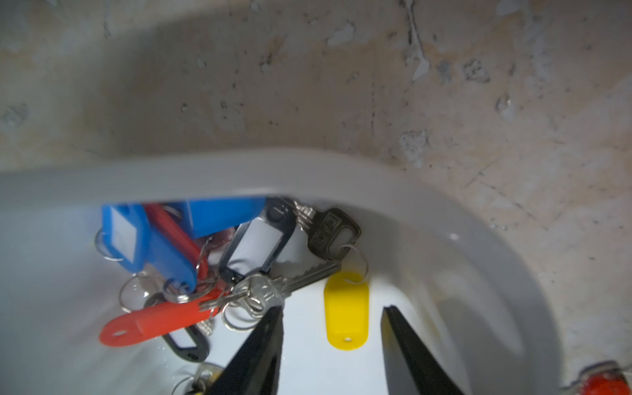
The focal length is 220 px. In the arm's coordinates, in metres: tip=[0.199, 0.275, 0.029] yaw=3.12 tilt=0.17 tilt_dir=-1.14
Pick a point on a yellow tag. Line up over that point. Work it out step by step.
Yellow tag: pixel (347, 321)
Spot straight below the gripper: (326, 296)
Error right in the picture: about 0.010 m
Error up in the picture: about -0.013 m
Picture right, in the arm's axes = (cos(yaw), sin(yaw)) = (cos(3.12), sin(3.12)) = (-1.000, 0.022)
Picture up, in the arm's axes = (-sin(yaw), cos(yaw)) = (-0.022, -1.000)
Move = error right * picture right + error up * picture up = 0.010 * (-1.000, 0.022) + (-0.013) * (-0.022, -1.000) = (-0.010, 0.013) m
Goal = tip + move = (0.199, 0.275) + (-0.010, 0.013) = (0.189, 0.288) m
Distance to move = sqrt((-0.010)^2 + 0.013^2) = 0.016 m
Lined up before moving (within 0.02 m)? 0.016 < 0.02, so yes
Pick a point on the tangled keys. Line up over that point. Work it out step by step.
Tangled keys: pixel (259, 290)
Spot straight below the gripper: (326, 296)
Error right in the picture: about -0.034 m
Error up in the picture: about -0.001 m
Picture right, in the arm's axes = (cos(yaw), sin(yaw)) = (cos(3.12), sin(3.12)) = (-1.000, 0.022)
Picture up, in the arm's axes = (-sin(yaw), cos(yaw)) = (-0.022, -1.000)
Move = error right * picture right + error up * picture up = -0.034 * (-1.000, 0.022) + (-0.001) * (-0.022, -1.000) = (0.034, 0.000) m
Goal = tip + move = (0.199, 0.275) + (0.034, 0.000) = (0.233, 0.275) m
Distance to move = sqrt(0.034^2 + 0.000^2) = 0.034 m
Lined up before moving (within 0.02 m)? 0.034 >= 0.02, so no
